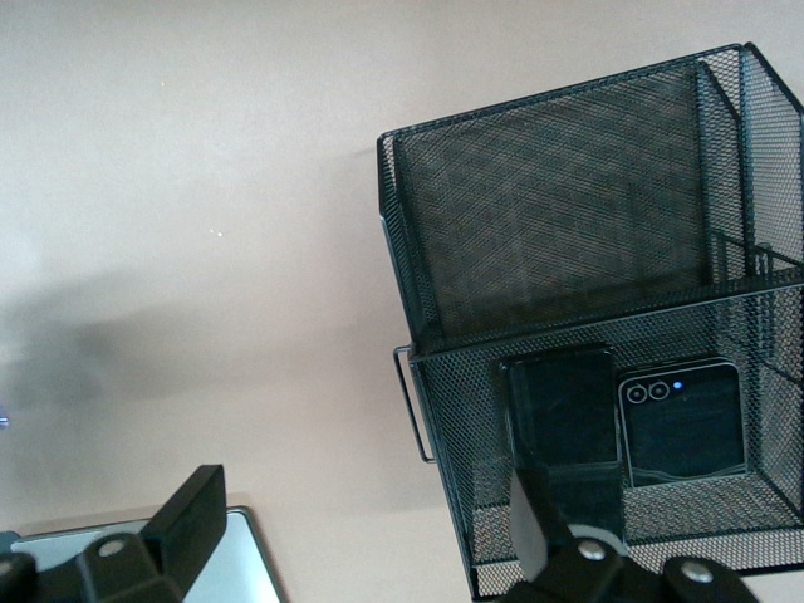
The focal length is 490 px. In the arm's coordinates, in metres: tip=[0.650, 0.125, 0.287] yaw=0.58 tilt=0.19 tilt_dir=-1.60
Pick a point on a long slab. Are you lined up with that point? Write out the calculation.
Long slab: at (562, 421)
Going straight down, the gripper lands at: (413, 327)
Offset right in the image ≈ 0.097 m
Offset up in the image ≈ -0.058 m
Image right, in the arm's axes = (cos(yaw), sin(yaw)) = (cos(0.58), sin(0.58)) = (0.836, 0.548)
Image up, in the arm's axes = (-sin(yaw), cos(yaw)) = (-0.548, 0.836)
Move = offset right × image right + offset up × image up = 0.097 × (0.836, 0.548) + (-0.058) × (-0.548, 0.836) = (0.113, 0.005) m
Goal = tip + move = (0.650, 0.125) + (0.113, 0.005) = (0.763, 0.130) m
Distance to move = √(0.113² + 0.005²) = 0.113 m
Lined up (within 0.02 m)? 0.113 ≥ 0.02, so no
